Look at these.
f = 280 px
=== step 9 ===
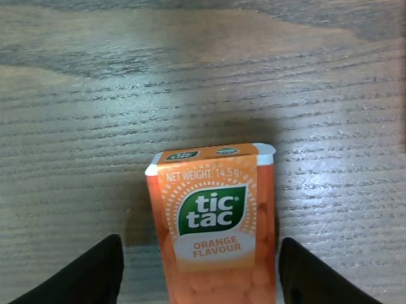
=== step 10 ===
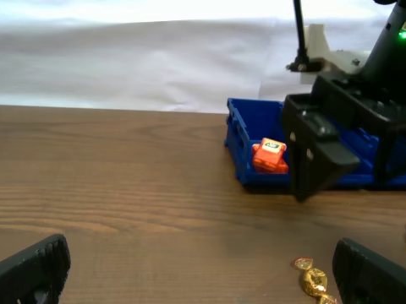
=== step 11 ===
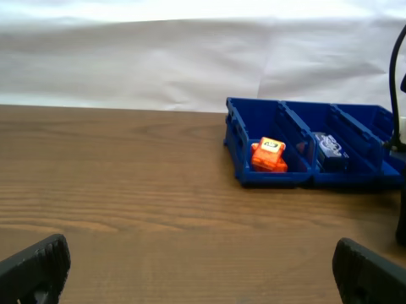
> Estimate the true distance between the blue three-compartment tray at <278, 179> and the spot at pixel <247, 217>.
approximately 7.5 centimeters
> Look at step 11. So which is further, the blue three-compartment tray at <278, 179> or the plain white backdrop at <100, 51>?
the plain white backdrop
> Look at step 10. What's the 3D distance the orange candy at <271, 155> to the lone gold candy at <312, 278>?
approximately 17.7 centimeters
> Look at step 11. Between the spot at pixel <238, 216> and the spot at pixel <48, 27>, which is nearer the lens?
the spot at pixel <238, 216>
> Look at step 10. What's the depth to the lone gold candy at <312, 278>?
approximately 27.5 centimeters
